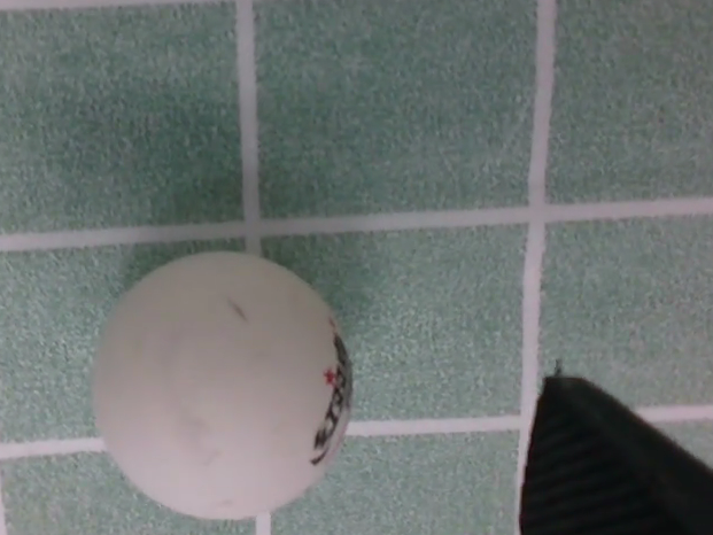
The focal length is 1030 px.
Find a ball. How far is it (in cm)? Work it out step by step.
Location: (223, 377)
Edge pixels: (222, 253), (222, 518)
Span in the image = 518 - 253 = 265 px
Actual span ~ 3.6 cm
Depth = focal length * actual span / span in the image = 1030 * 3.6 / 265 = 14.0 cm
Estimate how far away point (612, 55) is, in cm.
16.0
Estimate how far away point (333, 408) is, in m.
0.144
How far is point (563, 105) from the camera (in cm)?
16.2
